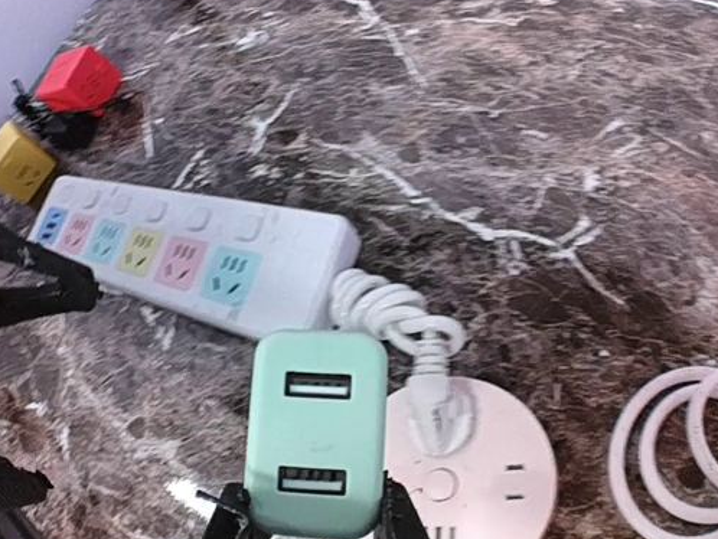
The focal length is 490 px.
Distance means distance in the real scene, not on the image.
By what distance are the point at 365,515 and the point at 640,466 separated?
0.178 meters

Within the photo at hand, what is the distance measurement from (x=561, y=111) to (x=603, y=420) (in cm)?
18.6

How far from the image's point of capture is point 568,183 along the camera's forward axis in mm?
268

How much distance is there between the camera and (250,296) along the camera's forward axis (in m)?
0.271

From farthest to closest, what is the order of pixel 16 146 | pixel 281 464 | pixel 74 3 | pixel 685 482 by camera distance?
pixel 74 3, pixel 16 146, pixel 685 482, pixel 281 464

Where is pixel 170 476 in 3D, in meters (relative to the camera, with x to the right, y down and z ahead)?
(-0.117, 0.131, 0.278)

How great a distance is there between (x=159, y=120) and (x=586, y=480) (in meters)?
0.429

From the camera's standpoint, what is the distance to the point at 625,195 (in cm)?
25.4

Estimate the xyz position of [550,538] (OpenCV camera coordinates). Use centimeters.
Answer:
(9.4, 12.9, 20.4)

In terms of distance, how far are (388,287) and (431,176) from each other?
0.297ft

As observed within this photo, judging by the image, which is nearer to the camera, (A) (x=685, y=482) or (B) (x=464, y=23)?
(A) (x=685, y=482)

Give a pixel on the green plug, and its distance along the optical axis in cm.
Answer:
(315, 433), 8.4 cm

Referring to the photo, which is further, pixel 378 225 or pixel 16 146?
pixel 16 146

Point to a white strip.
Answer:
(198,257)

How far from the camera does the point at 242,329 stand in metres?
0.267

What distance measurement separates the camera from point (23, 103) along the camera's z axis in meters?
0.432

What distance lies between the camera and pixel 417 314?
8.58 inches

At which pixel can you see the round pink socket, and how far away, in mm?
(463,487), 196 mm

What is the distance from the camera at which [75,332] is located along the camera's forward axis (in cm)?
35.0

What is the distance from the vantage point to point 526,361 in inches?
9.48
